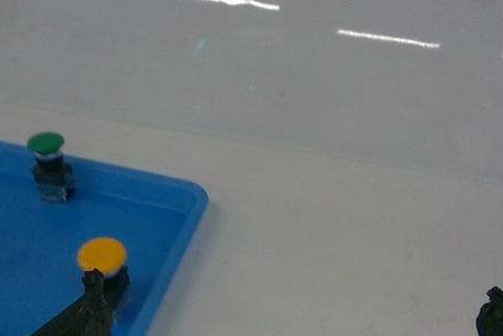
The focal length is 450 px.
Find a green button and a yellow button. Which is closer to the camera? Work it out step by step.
Green button: at (45, 143), depth ≈ 47.1 cm
Yellow button: at (104, 254), depth ≈ 36.1 cm
Compare the depths: 36.1 < 47.1
Closer to the camera: yellow button
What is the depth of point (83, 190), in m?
0.528
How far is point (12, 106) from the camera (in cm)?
68.2
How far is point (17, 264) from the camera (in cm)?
43.6
